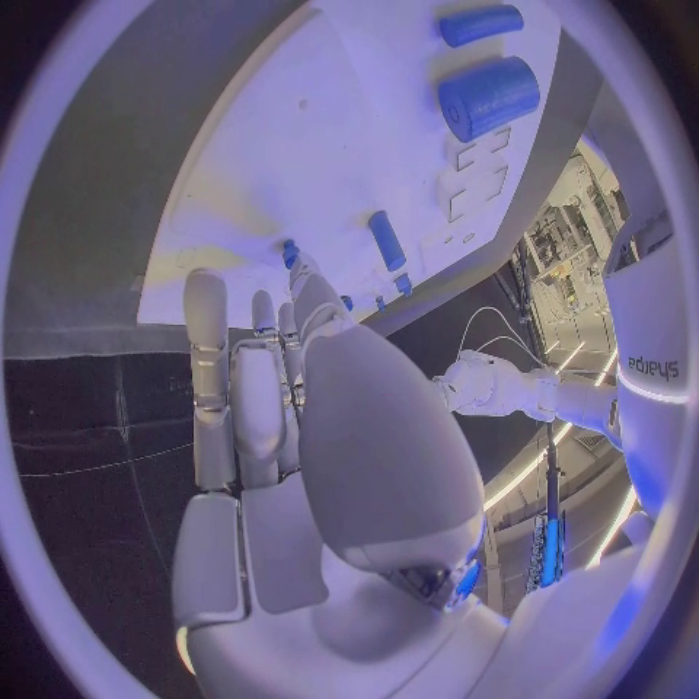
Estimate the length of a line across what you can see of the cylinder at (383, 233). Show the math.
Real size ≈ 4.2 cm
Edges: (375, 212), (398, 267)
Size in the image = √((398 − 375)² + (267 − 212)²) = 60 px
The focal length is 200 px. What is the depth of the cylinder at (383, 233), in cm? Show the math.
Distance = focal length × real size / size in the image = 200 × 4.2 / 60 = 14.0 cm
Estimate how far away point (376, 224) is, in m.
0.144
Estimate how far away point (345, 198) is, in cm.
13.1
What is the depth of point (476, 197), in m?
0.143
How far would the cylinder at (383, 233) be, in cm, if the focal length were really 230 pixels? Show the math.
Distance = focal length × real size / size in the image = 230 × 4.2 / 60 = 16.1 cm
